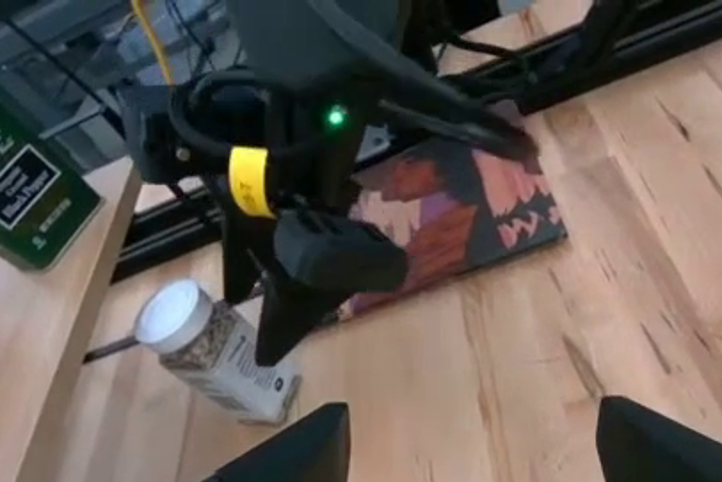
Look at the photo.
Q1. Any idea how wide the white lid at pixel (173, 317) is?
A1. Around 1.7 inches, I'd say.

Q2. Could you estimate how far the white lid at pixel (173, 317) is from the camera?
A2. That's 12.5 inches.

